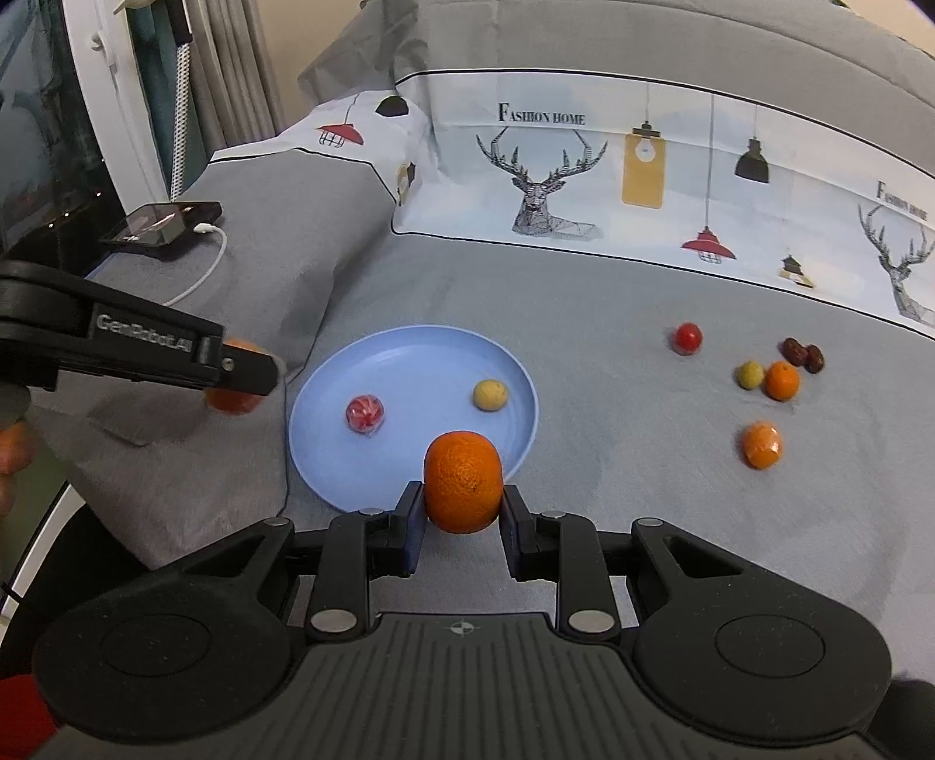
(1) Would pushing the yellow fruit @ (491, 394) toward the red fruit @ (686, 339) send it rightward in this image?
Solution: Yes
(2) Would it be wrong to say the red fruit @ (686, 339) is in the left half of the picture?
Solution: Yes
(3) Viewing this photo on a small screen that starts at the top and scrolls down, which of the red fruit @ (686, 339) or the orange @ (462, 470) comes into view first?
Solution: The red fruit
